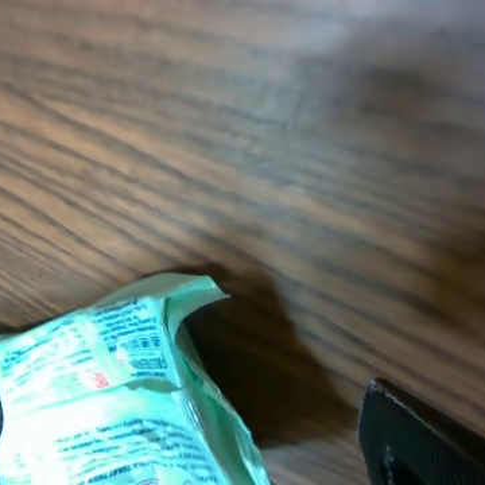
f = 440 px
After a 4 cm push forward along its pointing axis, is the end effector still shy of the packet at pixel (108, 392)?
No
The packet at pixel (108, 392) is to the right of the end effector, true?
No
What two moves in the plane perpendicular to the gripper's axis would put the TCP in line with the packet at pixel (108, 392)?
2.1 cm to the left; 2.3 cm down
